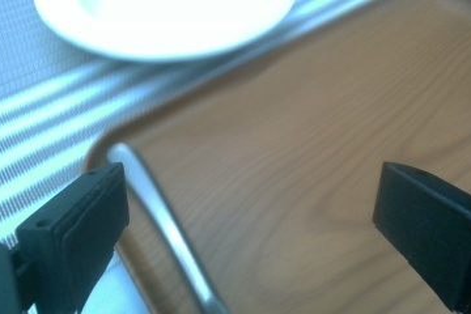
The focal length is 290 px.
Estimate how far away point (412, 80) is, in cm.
22.3
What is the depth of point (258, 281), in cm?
14.4
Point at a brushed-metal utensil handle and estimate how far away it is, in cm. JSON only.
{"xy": [123, 153], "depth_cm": 17.5}
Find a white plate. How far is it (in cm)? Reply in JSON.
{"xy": [161, 30], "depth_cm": 24.2}
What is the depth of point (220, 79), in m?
0.208
